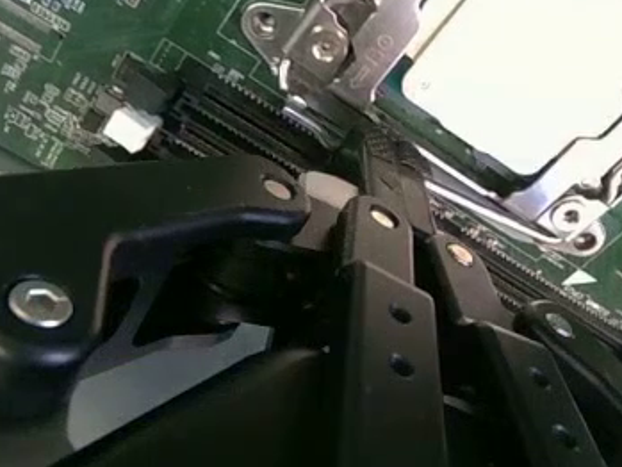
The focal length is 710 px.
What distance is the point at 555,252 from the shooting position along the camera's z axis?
6.93 inches

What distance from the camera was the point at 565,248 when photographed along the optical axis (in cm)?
17.4

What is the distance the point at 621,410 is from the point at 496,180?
0.070 metres

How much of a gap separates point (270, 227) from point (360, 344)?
1.17 inches

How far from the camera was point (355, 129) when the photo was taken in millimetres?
155

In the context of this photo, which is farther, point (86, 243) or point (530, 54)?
point (530, 54)

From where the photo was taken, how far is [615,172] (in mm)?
156

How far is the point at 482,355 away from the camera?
0.097 m

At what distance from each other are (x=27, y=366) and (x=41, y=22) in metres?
0.105

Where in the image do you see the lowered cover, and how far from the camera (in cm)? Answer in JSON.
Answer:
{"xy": [359, 9], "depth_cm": 13.8}

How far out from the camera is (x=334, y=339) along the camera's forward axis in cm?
8.8

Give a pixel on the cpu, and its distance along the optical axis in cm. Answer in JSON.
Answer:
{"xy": [546, 52], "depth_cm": 13.8}

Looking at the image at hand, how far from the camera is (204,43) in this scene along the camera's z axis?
15.0cm

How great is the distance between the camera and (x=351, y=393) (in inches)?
2.96

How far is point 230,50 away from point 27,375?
9.9 centimetres

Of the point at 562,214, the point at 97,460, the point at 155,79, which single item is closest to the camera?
the point at 97,460

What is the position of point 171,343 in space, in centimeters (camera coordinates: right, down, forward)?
(-2.0, 1.6, 10.5)

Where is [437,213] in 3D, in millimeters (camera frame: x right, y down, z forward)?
(31, -5, 170)

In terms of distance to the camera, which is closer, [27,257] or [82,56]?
[27,257]
